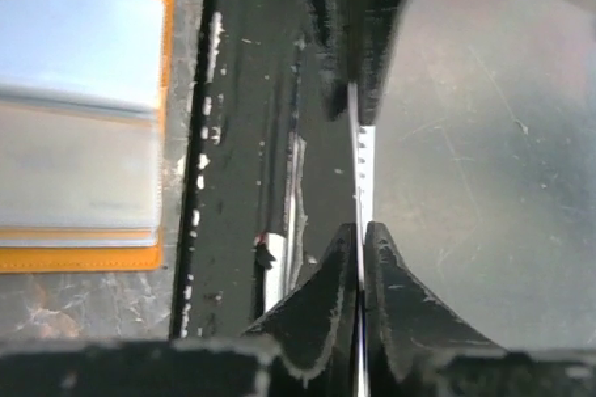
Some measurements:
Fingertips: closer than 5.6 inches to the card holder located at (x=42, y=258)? Nope.
